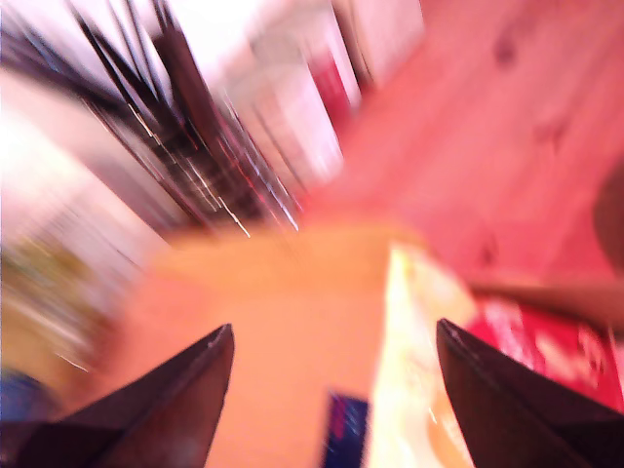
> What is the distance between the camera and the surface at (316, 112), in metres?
0.446 m
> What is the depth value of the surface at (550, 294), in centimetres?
26.6 cm
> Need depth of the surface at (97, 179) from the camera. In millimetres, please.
401 mm
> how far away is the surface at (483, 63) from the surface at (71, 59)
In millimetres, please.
436 mm
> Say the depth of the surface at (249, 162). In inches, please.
17.9 in
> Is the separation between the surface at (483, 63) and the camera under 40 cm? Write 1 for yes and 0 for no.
0
